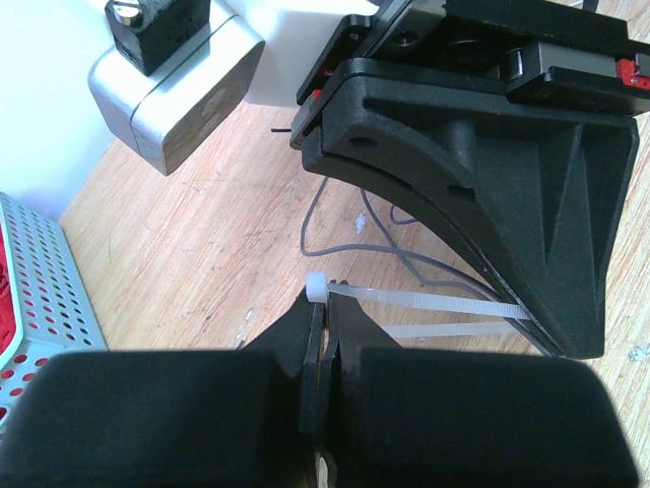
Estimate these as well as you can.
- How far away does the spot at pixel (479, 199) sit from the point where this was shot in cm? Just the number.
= 10.3
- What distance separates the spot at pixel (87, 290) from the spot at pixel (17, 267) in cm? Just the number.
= 7.7
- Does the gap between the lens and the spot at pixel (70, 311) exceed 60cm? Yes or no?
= no
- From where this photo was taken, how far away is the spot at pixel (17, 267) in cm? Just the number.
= 35.2
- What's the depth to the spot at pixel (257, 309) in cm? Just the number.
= 29.2
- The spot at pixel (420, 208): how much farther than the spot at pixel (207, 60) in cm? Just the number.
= 2.5
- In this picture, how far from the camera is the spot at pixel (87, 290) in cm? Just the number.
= 42.0
